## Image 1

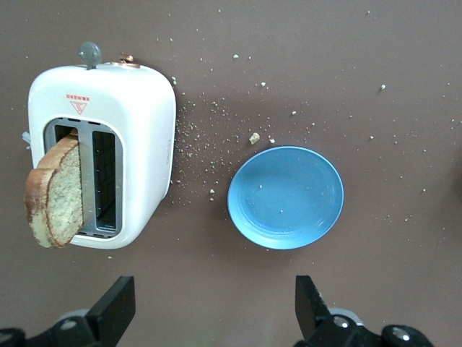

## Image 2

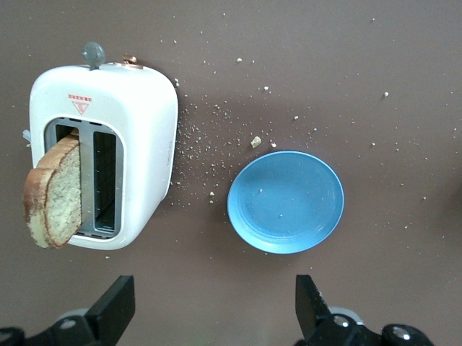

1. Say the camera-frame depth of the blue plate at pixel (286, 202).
The blue plate at pixel (286, 202) has a depth from the camera of 19.5in.
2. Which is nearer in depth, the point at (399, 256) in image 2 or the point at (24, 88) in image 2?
For the point at (399, 256) in image 2 versus the point at (24, 88) in image 2, closer to the camera is the point at (24, 88) in image 2.
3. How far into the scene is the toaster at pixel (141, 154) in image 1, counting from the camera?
The depth of the toaster at pixel (141, 154) in image 1 is 12.5in.
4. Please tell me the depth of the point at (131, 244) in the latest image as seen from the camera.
Looking through the camera, the point at (131, 244) in the latest image is about 21.6in away.
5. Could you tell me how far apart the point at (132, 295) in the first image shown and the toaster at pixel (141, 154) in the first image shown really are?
From the point at (132, 295) in the first image shown to the toaster at pixel (141, 154) in the first image shown it is 7.8in.
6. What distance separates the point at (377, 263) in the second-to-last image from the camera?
The point at (377, 263) in the second-to-last image lies at roughly 21.8in from the camera.
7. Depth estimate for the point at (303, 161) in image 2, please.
Along the camera's viewing axis, the point at (303, 161) in image 2 is 17.9in out.
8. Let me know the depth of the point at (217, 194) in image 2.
The point at (217, 194) in image 2 sits 19.7in from the camera.
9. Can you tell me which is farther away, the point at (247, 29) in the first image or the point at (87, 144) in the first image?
Out of the point at (247, 29) in the first image and the point at (87, 144) in the first image, the one further from the camera is the point at (247, 29) in the first image.
